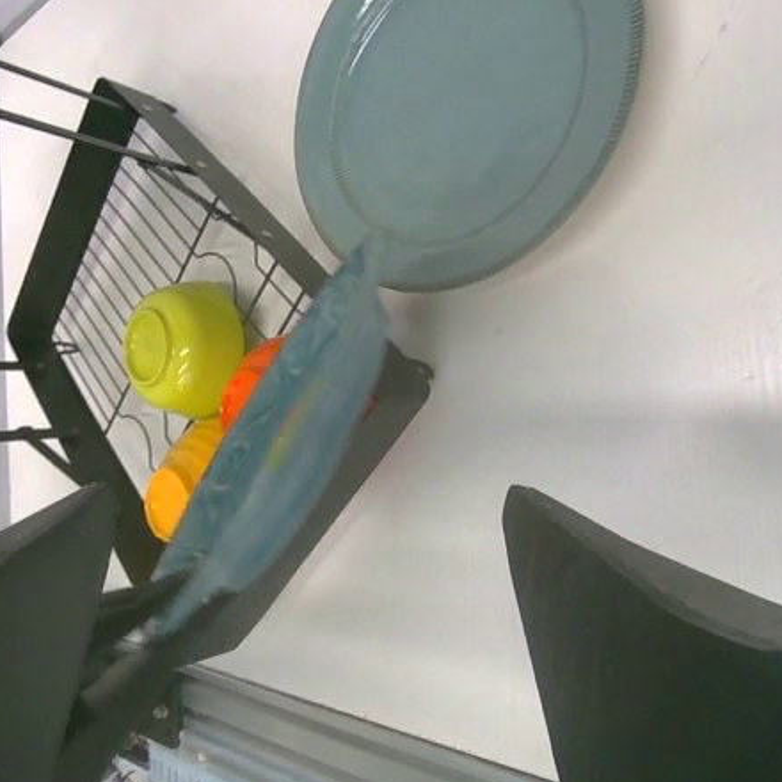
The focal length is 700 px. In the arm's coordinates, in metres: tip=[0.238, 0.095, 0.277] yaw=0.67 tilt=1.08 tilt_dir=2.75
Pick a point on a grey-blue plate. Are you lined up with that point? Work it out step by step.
Grey-blue plate: pixel (462, 111)
Spot straight below the gripper: (666, 451)
Offset right in the image ≈ -0.100 m
Offset up in the image ≈ 0.191 m
Image right, in the arm's axes = (cos(yaw), sin(yaw)) = (cos(0.67), sin(0.67)) = (0.784, 0.621)
Image up, in the arm's axes = (-sin(yaw), cos(yaw)) = (-0.621, 0.784)
Move = offset right * image right + offset up * image up = -0.100 * (0.784, 0.621) + 0.191 * (-0.621, 0.784) = (-0.197, 0.088) m
Goal = tip + move = (0.238, 0.095) + (-0.197, 0.088) = (0.041, 0.183) m
Length of the move = sqrt((-0.197)^2 + 0.088^2) = 0.216 m
Lined up (within 0.02 m)? 0.216 >= 0.02, so no
